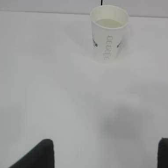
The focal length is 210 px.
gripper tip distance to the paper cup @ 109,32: 30.7 cm.
